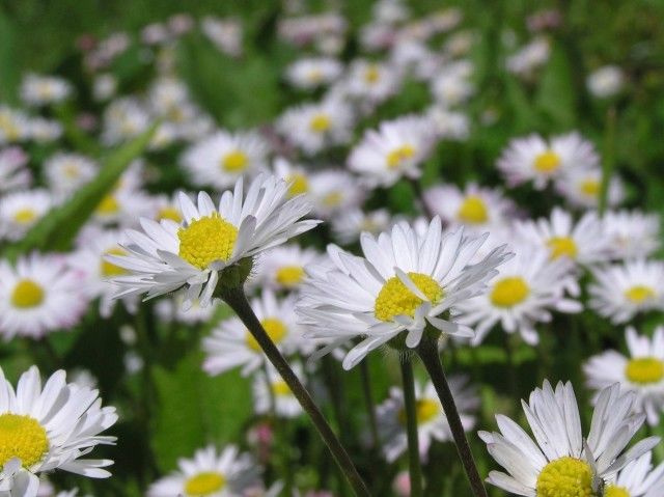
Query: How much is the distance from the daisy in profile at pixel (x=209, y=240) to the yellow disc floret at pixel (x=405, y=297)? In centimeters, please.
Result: about 2.3 cm
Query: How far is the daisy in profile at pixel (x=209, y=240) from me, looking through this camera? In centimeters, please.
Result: about 16.2 cm
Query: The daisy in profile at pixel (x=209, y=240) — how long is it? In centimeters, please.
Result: about 2.3 cm
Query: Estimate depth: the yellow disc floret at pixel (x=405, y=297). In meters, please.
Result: about 0.155 m
